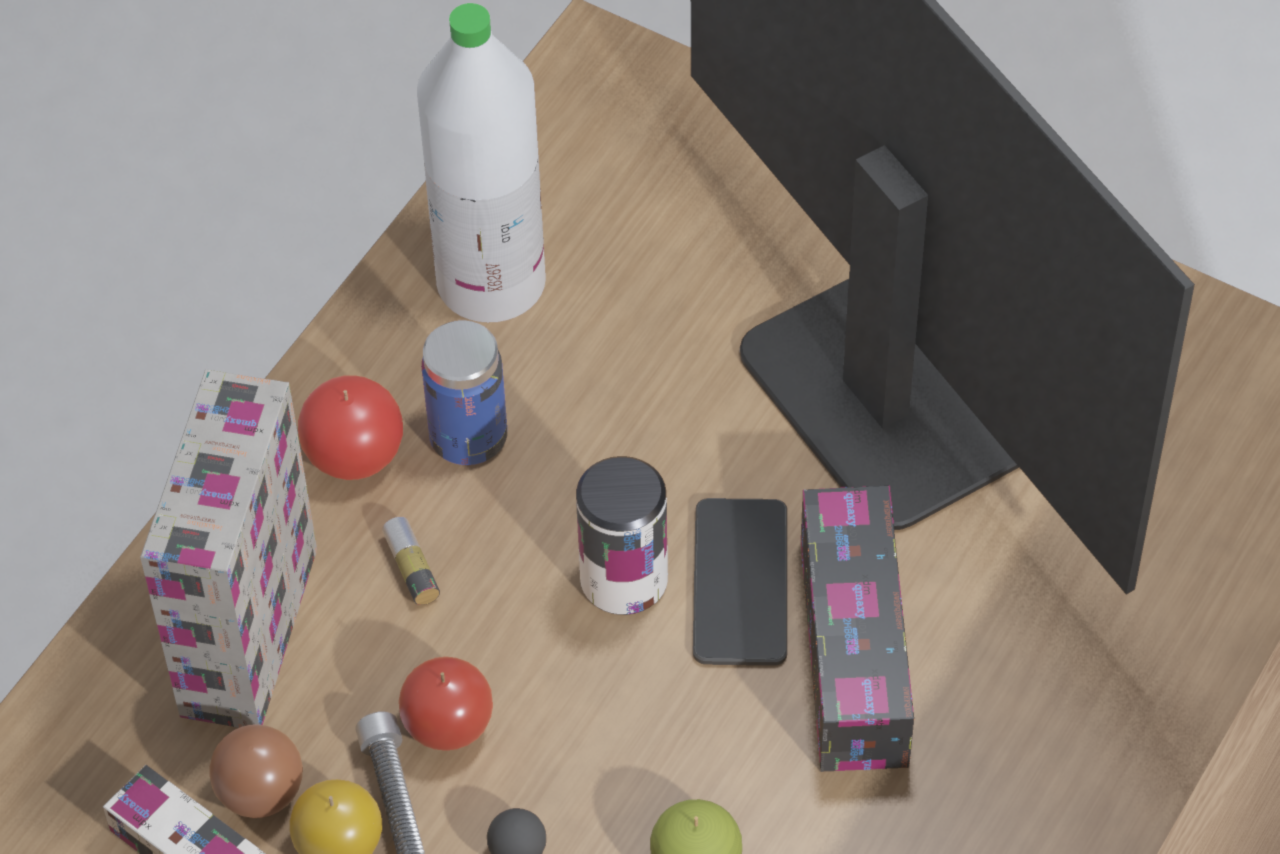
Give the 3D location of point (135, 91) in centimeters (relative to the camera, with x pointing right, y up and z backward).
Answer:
(-54.5, 36.3, -366.4)

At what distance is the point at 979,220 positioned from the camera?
93.00 inches

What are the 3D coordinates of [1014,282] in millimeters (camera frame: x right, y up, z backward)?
(260, 100, -2358)

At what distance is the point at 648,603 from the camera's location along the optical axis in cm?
253.9

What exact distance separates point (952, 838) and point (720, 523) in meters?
0.313

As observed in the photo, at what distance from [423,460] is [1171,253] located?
116.0cm

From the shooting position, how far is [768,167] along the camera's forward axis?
2664mm

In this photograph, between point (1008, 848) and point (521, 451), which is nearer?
point (1008, 848)

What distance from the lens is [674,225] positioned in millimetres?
2760

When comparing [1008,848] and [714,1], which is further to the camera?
[714,1]

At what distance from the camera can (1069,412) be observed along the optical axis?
2376mm

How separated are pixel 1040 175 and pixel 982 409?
1.001 ft

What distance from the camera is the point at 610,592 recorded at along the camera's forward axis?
251.8cm

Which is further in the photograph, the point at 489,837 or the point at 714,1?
the point at 714,1

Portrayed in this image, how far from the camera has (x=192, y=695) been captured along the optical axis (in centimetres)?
246.8

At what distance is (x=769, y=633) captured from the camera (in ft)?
8.285

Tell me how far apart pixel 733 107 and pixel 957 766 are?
22.10 inches

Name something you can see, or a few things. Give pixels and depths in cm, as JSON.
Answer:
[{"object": "monitor", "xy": [949, 270], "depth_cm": 244.6}, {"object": "ball", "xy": [256, 771], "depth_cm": 240.2}]
